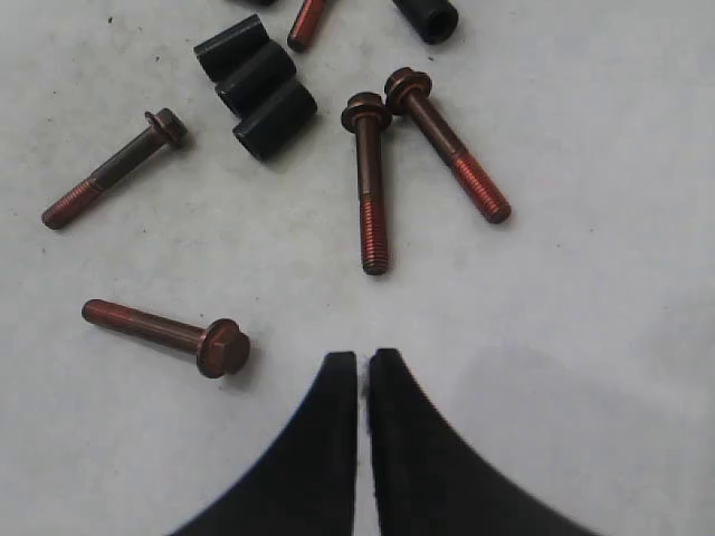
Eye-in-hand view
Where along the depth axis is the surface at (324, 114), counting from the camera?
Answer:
0.235 meters.
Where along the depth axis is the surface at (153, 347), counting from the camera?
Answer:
0.203 meters.
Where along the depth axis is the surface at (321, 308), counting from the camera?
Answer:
0.193 meters.
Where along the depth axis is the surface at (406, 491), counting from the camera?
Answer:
0.074 meters.
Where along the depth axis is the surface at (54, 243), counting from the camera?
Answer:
0.240 meters.
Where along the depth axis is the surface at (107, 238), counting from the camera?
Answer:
0.233 meters.
